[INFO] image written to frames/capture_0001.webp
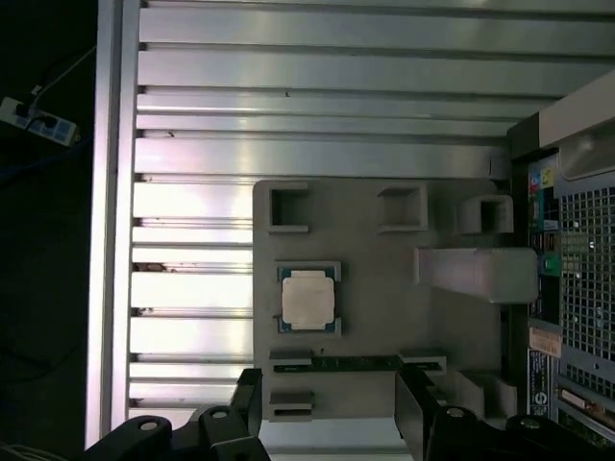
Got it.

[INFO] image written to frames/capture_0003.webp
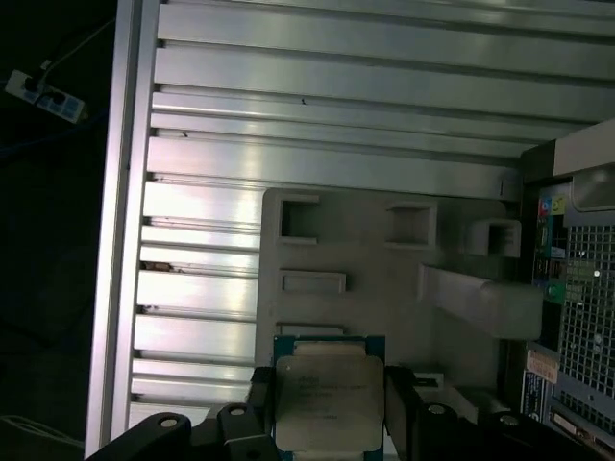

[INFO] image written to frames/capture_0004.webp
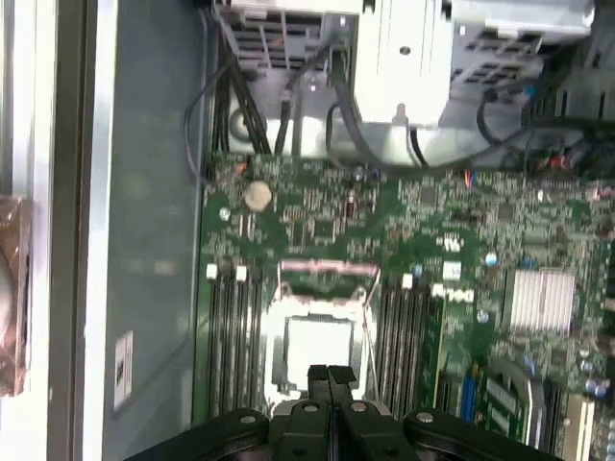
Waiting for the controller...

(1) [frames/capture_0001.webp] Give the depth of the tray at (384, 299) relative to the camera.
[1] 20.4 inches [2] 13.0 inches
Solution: [2]
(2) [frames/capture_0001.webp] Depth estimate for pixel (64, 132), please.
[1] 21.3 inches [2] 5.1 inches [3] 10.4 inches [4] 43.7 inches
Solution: [4]
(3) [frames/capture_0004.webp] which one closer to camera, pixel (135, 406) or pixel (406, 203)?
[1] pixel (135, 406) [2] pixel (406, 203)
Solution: [1]
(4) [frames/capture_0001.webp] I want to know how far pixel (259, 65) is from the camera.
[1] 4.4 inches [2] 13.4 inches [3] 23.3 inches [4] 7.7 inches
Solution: [2]
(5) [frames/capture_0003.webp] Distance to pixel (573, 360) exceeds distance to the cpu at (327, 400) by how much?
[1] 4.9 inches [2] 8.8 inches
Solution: [1]
